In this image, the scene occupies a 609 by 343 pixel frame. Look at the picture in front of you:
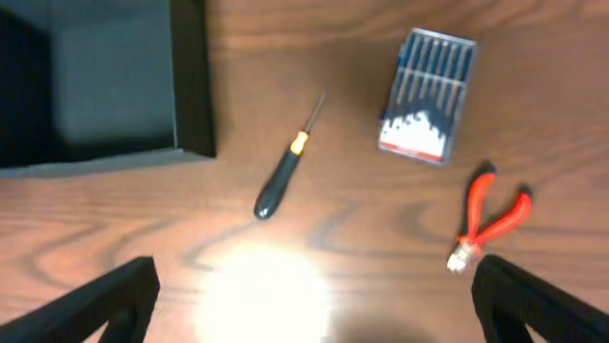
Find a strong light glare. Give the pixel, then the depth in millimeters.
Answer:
(266, 286), 322 millimeters

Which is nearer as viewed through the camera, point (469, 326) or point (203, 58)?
point (469, 326)

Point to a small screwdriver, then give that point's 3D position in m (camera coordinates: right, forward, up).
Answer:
[285,161], at (-0.016, 0.318, 0.009)

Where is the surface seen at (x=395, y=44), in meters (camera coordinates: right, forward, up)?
(0.101, 0.333, 0.136)

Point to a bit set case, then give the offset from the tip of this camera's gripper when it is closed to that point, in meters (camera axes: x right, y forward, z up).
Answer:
(424, 95), offset (0.129, 0.228, 0.113)

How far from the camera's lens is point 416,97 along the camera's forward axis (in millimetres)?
323

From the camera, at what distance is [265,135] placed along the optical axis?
0.34m

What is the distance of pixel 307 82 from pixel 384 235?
18.2 centimetres

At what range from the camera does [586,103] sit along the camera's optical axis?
0.31m

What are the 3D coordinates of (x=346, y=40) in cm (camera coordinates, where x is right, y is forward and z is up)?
(5.0, 33.8, 14.2)

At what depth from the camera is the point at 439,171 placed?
316 mm

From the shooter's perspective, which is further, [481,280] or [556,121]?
[556,121]

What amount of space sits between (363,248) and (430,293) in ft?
0.26

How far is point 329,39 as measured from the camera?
34.0cm

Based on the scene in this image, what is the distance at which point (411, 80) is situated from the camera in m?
0.33

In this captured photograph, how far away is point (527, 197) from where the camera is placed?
0.976 feet

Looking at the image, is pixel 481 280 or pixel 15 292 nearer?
pixel 481 280

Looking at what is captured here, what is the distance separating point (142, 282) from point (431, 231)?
28.7 centimetres

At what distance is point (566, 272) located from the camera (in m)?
0.30

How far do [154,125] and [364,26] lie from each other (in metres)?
0.26
